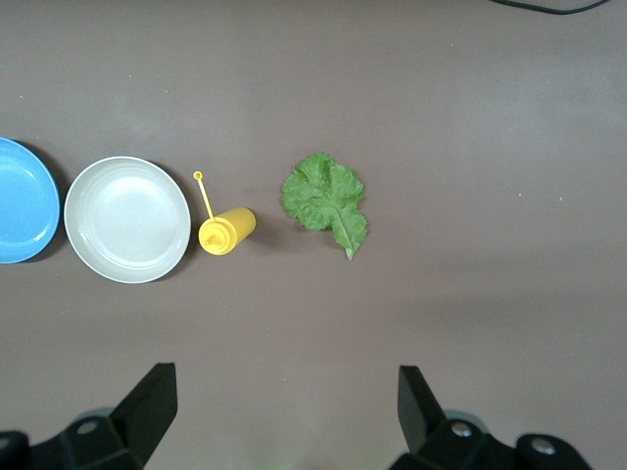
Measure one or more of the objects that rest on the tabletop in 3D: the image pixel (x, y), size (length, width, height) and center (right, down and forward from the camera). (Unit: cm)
- yellow toy cup: [218, 235], [4.7, 4.6, 15.0], [-11.2, -1.2, 53.0] cm
- green lettuce leaf: [321, 193], [14.9, 10.8, 2.5], [2.8, -5.1, 58.3] cm
- white plate: [125, 217], [19.4, 18.9, 2.2], [-29.0, -2.2, 59.8] cm

